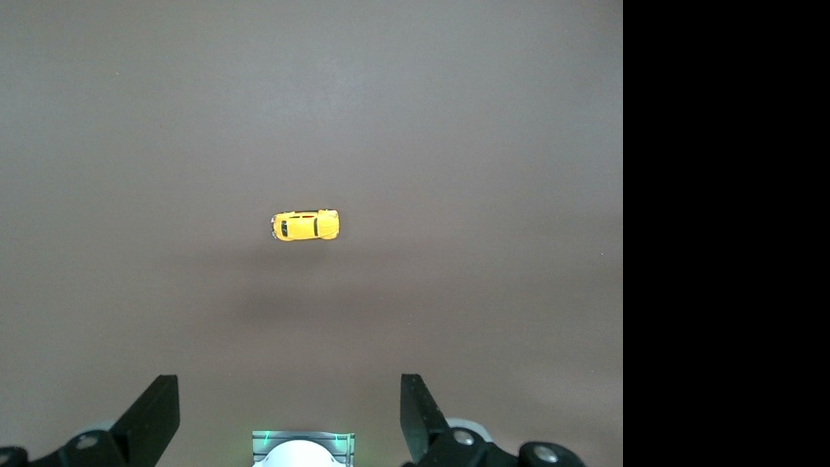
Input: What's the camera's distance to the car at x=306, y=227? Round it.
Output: about 60 cm
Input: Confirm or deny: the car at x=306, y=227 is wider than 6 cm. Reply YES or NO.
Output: NO
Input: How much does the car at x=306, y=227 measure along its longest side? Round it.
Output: about 11 cm
